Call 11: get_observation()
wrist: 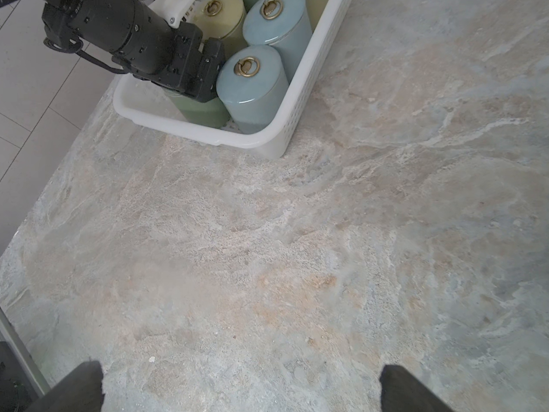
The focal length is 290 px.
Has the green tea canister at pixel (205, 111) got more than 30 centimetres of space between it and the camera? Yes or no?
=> yes
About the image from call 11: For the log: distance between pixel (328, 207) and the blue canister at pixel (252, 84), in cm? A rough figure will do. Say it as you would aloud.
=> sixteen centimetres
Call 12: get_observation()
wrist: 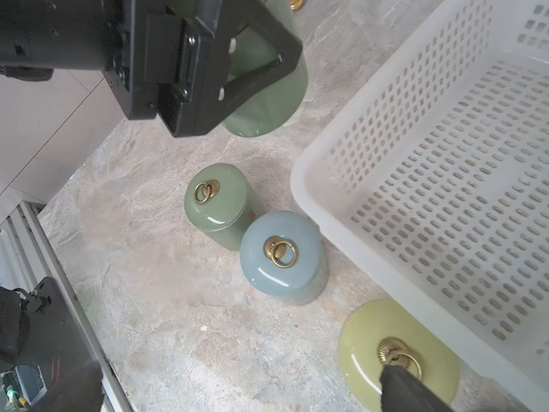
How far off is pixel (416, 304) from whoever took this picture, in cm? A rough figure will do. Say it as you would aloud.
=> twenty-three centimetres
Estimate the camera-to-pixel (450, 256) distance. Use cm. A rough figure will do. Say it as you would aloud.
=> thirty-three centimetres
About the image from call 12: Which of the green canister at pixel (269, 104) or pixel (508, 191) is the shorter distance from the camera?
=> the green canister at pixel (269, 104)
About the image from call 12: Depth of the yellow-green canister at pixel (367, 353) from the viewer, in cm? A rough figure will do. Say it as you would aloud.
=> twenty-three centimetres
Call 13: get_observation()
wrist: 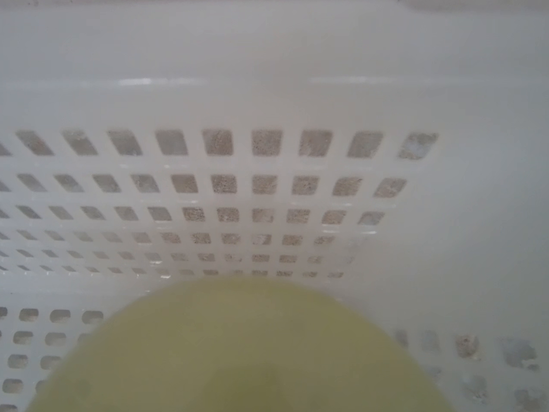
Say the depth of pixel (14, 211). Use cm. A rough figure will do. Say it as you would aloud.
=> seven centimetres
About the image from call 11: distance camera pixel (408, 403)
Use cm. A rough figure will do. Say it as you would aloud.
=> nine centimetres
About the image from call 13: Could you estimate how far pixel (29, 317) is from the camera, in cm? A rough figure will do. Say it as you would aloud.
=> thirteen centimetres
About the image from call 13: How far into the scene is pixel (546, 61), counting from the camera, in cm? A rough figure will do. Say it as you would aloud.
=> five centimetres
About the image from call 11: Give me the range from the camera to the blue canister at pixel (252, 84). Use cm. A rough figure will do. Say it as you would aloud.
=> thirty-three centimetres
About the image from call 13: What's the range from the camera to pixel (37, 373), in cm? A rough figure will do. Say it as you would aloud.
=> twelve centimetres
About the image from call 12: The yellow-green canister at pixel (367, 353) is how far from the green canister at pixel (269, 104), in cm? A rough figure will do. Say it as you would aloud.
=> nineteen centimetres
